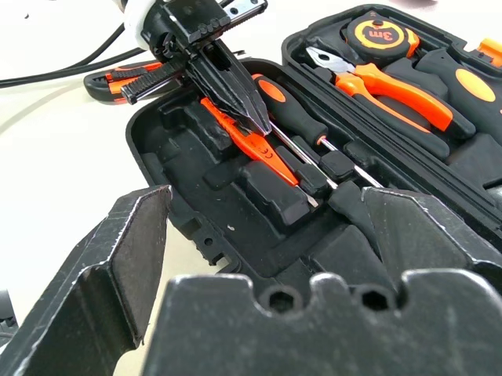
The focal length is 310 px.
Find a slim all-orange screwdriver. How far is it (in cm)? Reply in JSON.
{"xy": [249, 141], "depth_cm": 22.1}
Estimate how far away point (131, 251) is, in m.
0.067
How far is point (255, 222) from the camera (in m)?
0.202
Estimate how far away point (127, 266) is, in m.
0.065
